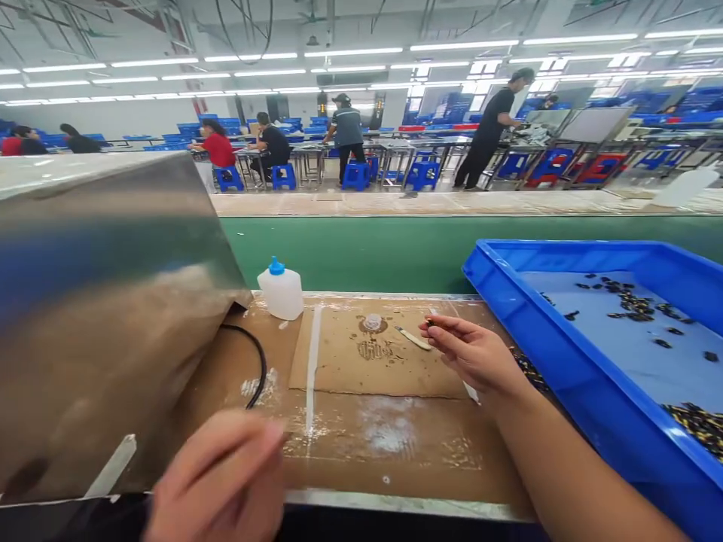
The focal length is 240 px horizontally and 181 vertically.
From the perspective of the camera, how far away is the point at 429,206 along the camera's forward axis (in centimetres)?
122.3

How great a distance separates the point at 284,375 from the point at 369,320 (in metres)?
0.20

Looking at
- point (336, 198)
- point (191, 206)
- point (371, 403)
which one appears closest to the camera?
point (191, 206)

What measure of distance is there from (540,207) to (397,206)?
2.179 feet

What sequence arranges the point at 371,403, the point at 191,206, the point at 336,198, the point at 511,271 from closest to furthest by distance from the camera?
1. the point at 191,206
2. the point at 371,403
3. the point at 511,271
4. the point at 336,198

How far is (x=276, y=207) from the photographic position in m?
1.10

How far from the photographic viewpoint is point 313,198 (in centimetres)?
122.8

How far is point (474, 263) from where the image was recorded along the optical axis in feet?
2.11

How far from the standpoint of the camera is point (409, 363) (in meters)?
0.44

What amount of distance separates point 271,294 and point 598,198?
1846mm

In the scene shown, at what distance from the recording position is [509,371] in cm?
33.3

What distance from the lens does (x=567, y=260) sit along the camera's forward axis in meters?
0.70

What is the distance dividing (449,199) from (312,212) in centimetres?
73.3

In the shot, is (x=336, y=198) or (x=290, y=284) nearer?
(x=290, y=284)

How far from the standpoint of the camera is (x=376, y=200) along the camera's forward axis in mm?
1228

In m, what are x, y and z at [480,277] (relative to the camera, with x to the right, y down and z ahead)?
(0.271, 0.021, 0.618)

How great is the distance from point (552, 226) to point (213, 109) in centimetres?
809.7

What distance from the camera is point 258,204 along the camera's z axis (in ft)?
3.77

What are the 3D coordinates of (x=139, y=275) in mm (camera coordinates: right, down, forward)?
(-272, 6, 243)

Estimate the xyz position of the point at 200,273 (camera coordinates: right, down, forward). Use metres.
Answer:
(-0.244, 0.004, 0.318)

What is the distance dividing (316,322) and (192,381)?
26.1 centimetres

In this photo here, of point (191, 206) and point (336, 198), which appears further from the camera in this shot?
point (336, 198)
